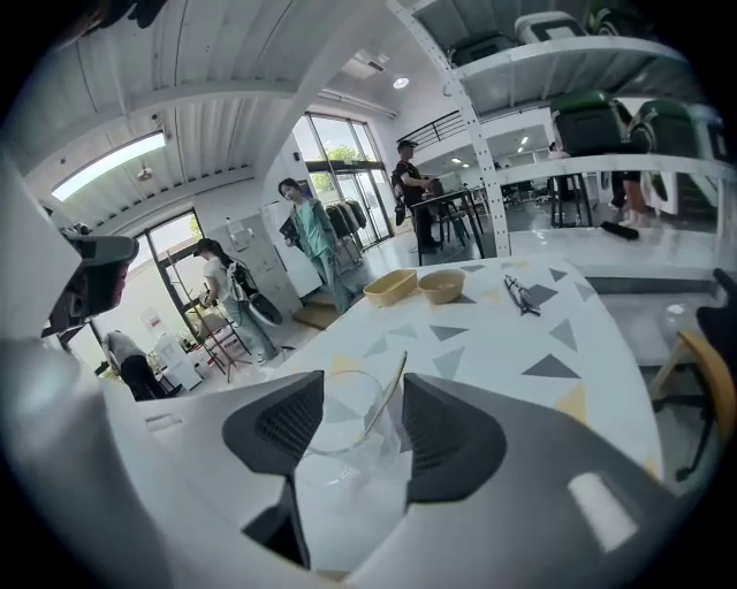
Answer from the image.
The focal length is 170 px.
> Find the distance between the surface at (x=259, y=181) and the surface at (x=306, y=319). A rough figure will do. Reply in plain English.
I'd say 2.7 meters.
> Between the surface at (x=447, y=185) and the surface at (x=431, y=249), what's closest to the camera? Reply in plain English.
The surface at (x=447, y=185) is in front.
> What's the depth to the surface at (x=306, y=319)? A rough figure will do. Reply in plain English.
Its depth is about 2.3 meters.
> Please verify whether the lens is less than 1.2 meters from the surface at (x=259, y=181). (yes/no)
no
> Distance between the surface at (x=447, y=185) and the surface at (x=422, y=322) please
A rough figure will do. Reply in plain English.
Somewhere around 2.2 meters.
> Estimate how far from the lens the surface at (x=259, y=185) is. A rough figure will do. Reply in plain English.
That's 2.6 meters.
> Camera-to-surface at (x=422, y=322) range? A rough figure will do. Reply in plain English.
Maybe 0.4 meters.
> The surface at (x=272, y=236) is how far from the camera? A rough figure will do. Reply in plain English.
The surface at (x=272, y=236) sits about 2.5 meters away.
